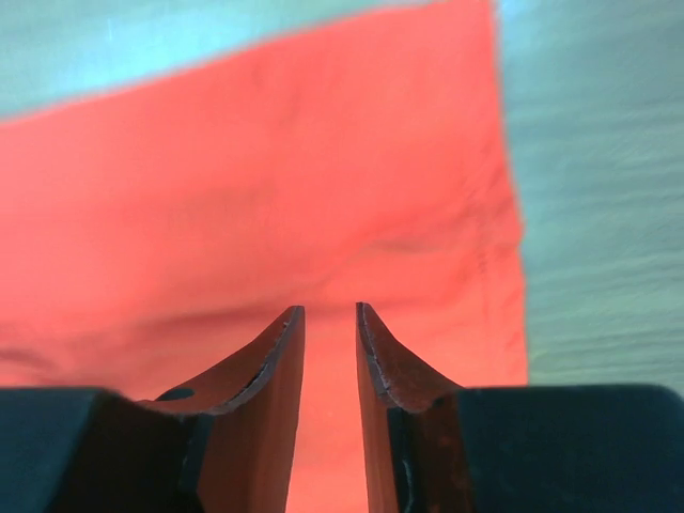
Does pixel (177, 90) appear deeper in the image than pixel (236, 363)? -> yes
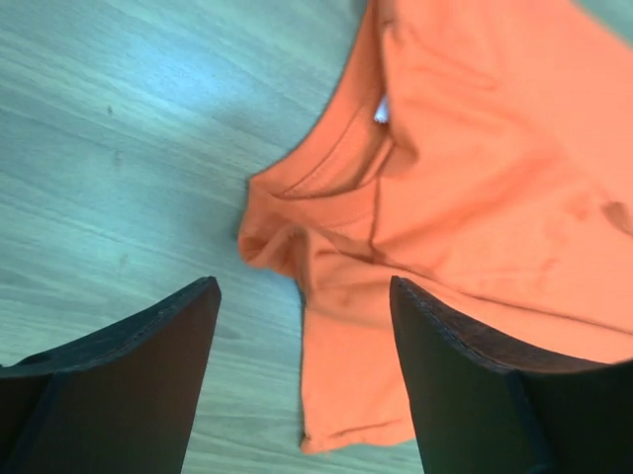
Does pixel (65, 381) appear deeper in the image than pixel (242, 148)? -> no
